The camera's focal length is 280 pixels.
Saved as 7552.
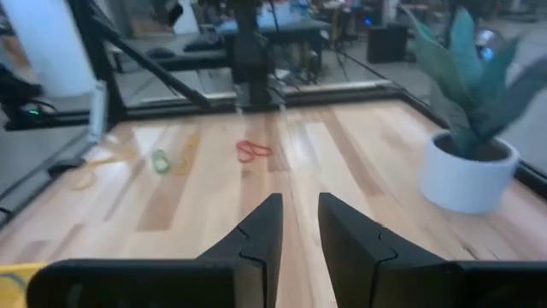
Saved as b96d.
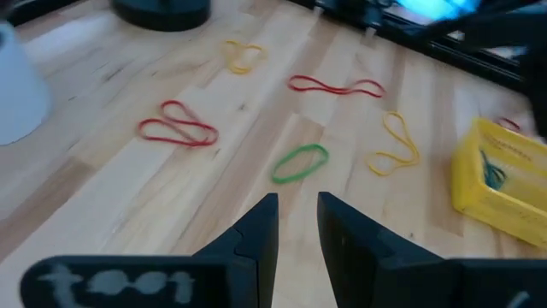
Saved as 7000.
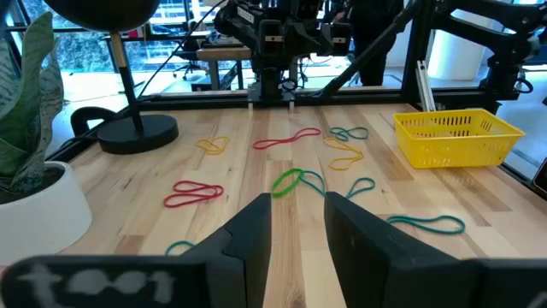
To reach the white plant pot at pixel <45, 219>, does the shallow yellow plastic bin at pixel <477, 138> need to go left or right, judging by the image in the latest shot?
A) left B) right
A
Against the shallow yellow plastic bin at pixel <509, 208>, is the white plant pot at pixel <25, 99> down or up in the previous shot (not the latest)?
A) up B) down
A
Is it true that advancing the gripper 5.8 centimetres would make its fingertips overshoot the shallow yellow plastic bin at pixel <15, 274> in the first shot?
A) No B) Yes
A
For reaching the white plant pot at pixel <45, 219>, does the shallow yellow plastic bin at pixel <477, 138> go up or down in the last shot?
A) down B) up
A
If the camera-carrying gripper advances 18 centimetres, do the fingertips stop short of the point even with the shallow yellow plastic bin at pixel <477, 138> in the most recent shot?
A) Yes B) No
A
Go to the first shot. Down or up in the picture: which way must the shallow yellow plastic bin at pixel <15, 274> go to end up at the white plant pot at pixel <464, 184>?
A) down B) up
B
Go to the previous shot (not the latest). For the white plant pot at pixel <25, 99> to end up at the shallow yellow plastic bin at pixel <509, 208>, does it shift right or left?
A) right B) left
A
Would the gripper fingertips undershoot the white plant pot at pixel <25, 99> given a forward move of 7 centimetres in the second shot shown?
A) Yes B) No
A
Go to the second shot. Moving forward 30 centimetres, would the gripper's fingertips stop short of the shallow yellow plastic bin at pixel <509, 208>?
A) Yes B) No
B
